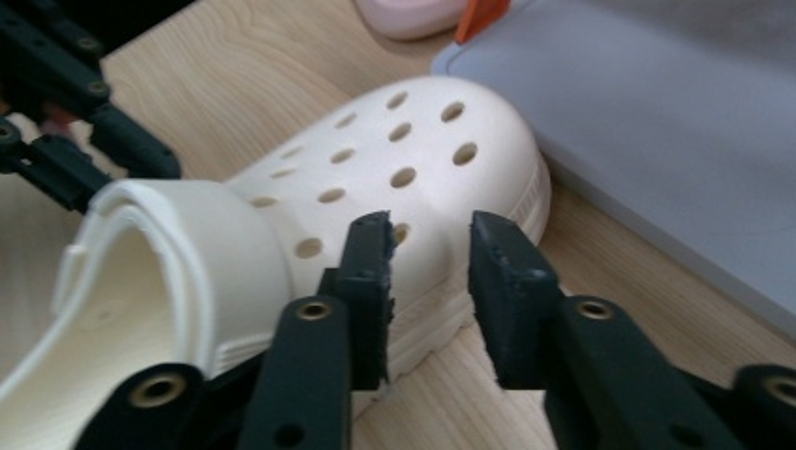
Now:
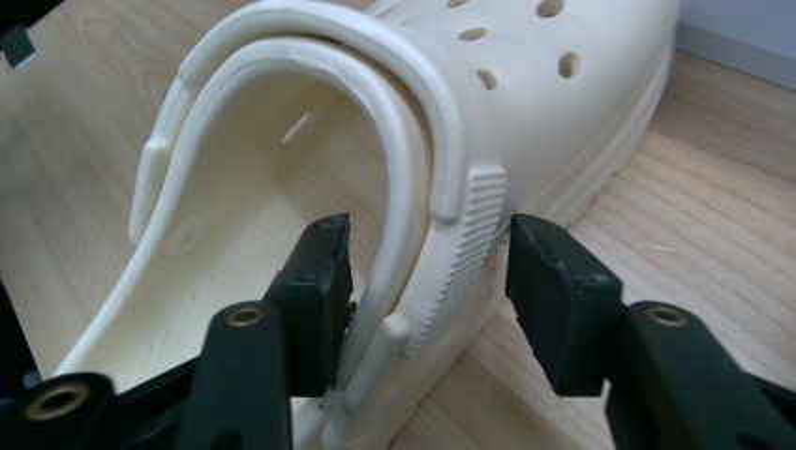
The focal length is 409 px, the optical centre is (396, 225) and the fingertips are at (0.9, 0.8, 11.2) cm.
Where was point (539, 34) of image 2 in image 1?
[386, 203]
